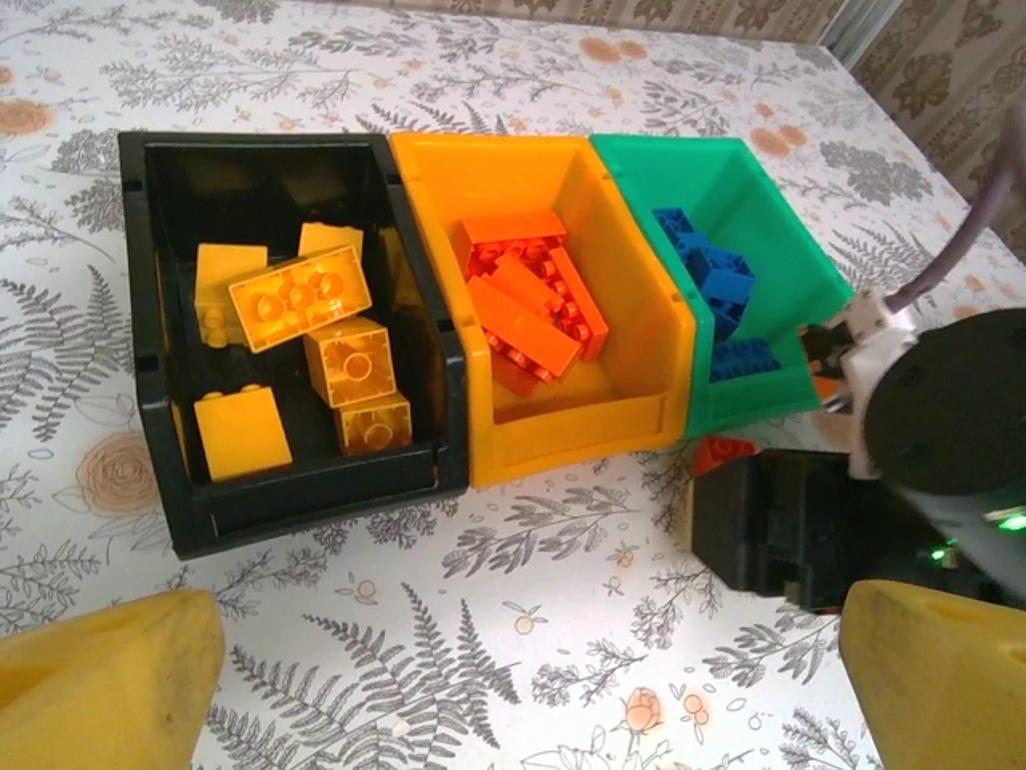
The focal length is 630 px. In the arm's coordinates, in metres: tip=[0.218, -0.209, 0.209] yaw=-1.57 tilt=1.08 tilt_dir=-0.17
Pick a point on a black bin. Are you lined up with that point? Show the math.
Black bin: pixel (161, 417)
Where the gripper would land if lowered vertically: (383, 738)
Error right in the picture: about -0.095 m
Error up in the picture: about 0.089 m
Picture right, in the arm's axes = (cos(yaw), sin(yaw)) = (cos(-1.57), sin(-1.57)) = (0.001, -1.000)
Picture up, in the arm's axes = (-sin(yaw), cos(yaw)) = (1.000, 0.001)
Move = error right * picture right + error up * picture up = -0.095 * (0.001, -1.000) + 0.089 * (1.000, 0.001) = (0.089, 0.095) m
Goal = tip + move = (0.218, -0.209) + (0.089, 0.095) = (0.307, -0.114) m
Distance to move = sqrt(0.089^2 + 0.095^2) = 0.130 m
Lined up (within 0.02 m)? 0.130 >= 0.02, so no
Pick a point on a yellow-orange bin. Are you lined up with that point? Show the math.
Yellow-orange bin: pixel (658, 393)
Where the gripper would land if lowered vertically: (383, 738)
Error right in the picture: about 0.119 m
Error up in the picture: about 0.157 m
Picture right, in the arm's axes = (cos(yaw), sin(yaw)) = (cos(-1.57), sin(-1.57)) = (0.001, -1.000)
Picture up, in the arm's axes = (-sin(yaw), cos(yaw)) = (1.000, 0.001)
Move = error right * picture right + error up * picture up = 0.119 * (0.001, -1.000) + 0.157 * (1.000, 0.001) = (0.157, -0.119) m
Goal = tip + move = (0.218, -0.209) + (0.157, -0.119) = (0.375, -0.328) m
Distance to move = sqrt(0.157^2 + (-0.119)^2) = 0.197 m
Lined up (within 0.02 m)? 0.197 >= 0.02, so no
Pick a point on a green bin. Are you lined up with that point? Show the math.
Green bin: pixel (770, 241)
Where the gripper would land if lowered vertically: (383, 738)
Error right in the picture: about 0.204 m
Error up in the picture: about 0.275 m
Picture right, in the arm's axes = (cos(yaw), sin(yaw)) = (cos(-1.57), sin(-1.57)) = (0.001, -1.000)
Picture up, in the arm's axes = (-sin(yaw), cos(yaw)) = (1.000, 0.001)
Move = error right * picture right + error up * picture up = 0.204 * (0.001, -1.000) + 0.275 * (1.000, 0.001) = (0.275, -0.204) m
Goal = tip + move = (0.218, -0.209) + (0.275, -0.204) = (0.493, -0.413) m
Distance to move = sqrt(0.275^2 + (-0.204)^2) = 0.342 m
Lined up (within 0.02 m)? 0.342 >= 0.02, so no
